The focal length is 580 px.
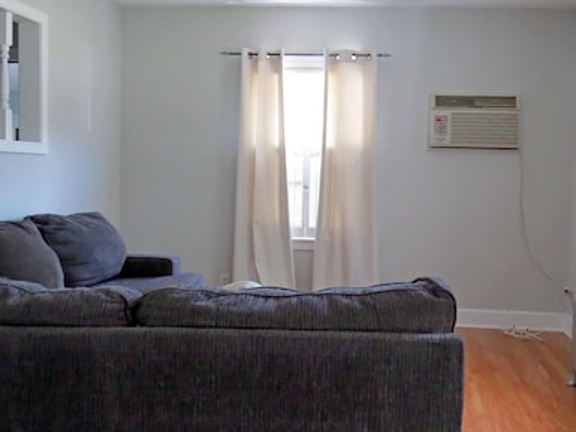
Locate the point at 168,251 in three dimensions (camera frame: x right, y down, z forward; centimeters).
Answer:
(-94, 28, 468)

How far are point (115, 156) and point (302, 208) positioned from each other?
4.95ft

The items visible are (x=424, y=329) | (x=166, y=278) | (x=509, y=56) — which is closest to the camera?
(x=424, y=329)

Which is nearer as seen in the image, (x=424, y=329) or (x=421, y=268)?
(x=424, y=329)

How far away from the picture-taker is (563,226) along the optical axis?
4.20 m

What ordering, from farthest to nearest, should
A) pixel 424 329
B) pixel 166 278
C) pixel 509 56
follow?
1. pixel 509 56
2. pixel 166 278
3. pixel 424 329

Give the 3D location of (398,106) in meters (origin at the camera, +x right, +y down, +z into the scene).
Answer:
(0.84, -0.83, 4.32)

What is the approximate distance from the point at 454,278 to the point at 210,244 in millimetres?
1913

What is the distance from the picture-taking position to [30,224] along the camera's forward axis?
316 cm

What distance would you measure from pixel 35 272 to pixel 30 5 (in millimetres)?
1664

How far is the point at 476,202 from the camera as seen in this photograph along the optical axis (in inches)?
169

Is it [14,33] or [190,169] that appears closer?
[14,33]

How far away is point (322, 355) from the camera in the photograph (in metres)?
1.30

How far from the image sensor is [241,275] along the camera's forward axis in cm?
443

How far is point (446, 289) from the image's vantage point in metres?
1.37

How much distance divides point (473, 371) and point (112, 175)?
2.99 metres

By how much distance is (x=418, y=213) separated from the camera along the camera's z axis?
4367mm

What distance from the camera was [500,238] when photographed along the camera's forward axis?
429 cm

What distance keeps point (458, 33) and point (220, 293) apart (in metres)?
3.51

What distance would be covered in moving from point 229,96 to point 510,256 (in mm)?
2477

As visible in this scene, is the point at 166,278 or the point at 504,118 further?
the point at 504,118

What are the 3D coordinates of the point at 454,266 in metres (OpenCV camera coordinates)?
(1.27, 0.39, 4.37)

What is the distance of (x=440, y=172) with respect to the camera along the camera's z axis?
4.32 meters
